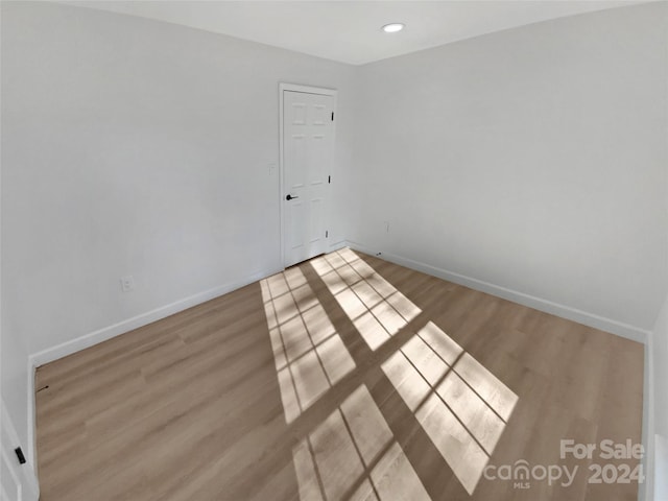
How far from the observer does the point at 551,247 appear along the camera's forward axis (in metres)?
2.96

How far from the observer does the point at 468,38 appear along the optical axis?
9.97ft

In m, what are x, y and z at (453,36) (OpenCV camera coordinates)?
(1.13, -2.03, 2.95)

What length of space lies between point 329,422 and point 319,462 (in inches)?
10.2

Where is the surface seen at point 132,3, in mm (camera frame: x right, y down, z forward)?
(-1358, -1660, 2098)

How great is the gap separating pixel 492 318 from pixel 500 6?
2.56m

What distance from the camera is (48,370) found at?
7.50 ft

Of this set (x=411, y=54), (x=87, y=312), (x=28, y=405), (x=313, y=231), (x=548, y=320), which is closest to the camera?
(x=28, y=405)

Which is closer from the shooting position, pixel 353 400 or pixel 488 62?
pixel 353 400

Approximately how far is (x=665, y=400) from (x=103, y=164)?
12.4 ft

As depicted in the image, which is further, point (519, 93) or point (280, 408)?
point (519, 93)

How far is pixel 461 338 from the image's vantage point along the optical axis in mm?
2707

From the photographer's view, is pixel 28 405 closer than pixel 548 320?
Yes

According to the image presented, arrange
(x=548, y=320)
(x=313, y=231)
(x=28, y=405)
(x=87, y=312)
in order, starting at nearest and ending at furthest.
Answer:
(x=28, y=405) < (x=87, y=312) < (x=548, y=320) < (x=313, y=231)

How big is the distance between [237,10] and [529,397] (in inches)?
134

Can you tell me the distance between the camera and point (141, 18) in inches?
91.4

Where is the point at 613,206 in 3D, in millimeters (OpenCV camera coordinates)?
(2320, -369, 2592)

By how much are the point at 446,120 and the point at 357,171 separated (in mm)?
1389

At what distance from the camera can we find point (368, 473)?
162 cm

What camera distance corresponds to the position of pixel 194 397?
6.84 ft

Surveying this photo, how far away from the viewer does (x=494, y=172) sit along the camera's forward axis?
3.16m

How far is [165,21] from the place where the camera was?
2438 millimetres

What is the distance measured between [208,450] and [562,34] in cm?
394
